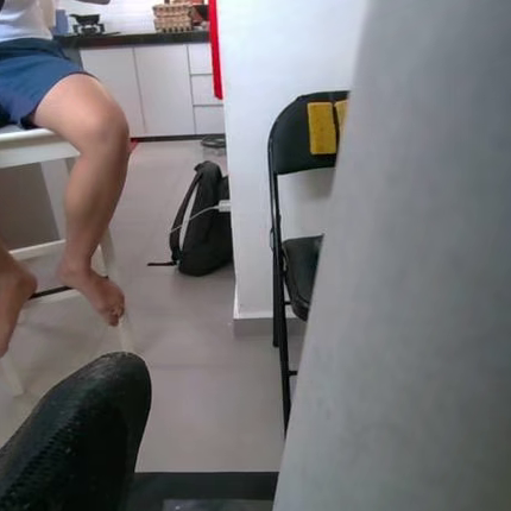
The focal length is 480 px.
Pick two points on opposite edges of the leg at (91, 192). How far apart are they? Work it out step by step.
Actual span ≈ 52.5 cm
Endpoints: (72, 75), (114, 324)
Span in pixels = √((114 − 72)² + (324 − 75)²) = 253 px
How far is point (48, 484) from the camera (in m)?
0.06
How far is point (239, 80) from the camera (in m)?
1.01
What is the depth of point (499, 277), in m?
0.07
